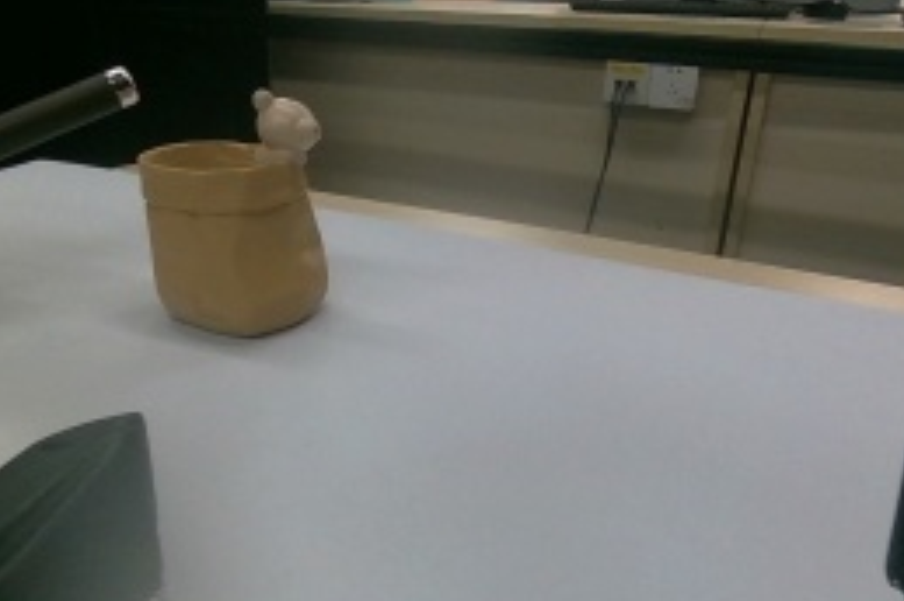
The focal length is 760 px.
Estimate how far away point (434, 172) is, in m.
1.666
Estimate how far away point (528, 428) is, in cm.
29.6
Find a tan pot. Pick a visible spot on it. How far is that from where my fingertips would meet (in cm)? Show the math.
Where the fingertips would meet: at (512, 431), depth ≈ 11.2 cm
Tan pot: at (228, 214), depth ≈ 33.5 cm
Forward = object depth − fingertip depth = 33.5 − 11.2 = 22.3 cm
Right of the fingertips ≈ -10.8 cm
Down from the fingertips ≈ -8.2 cm
Straight-line distance = √(forward² + right² + down²) = √(22.3² + (-10.8)² + (-8.2)²) = 26.1 cm
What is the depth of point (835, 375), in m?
0.336
